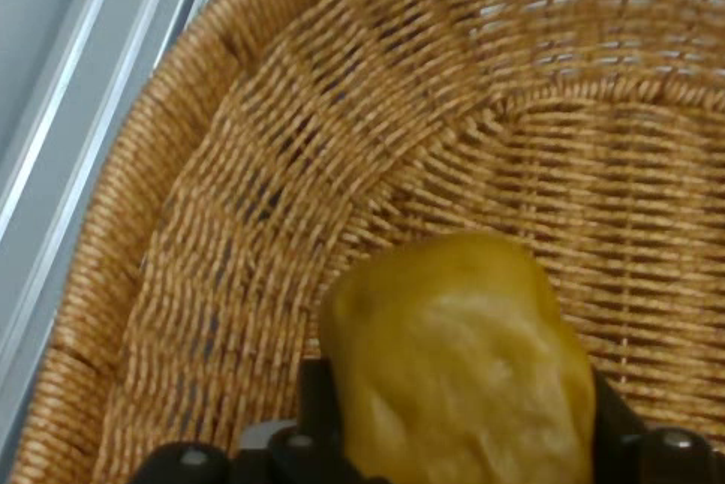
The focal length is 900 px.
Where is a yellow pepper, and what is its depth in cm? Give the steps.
Location: (465, 376)
Edges: (337, 389), (593, 389)
Span in pixels = 593 - 337 = 256 px
Actual span ~ 4.3 cm
Distance from the camera = focal length * actual span / span in pixels = 900 * 4.3 / 256 = 15.1 cm
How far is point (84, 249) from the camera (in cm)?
21.9
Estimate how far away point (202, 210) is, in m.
0.248
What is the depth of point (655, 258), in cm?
25.0
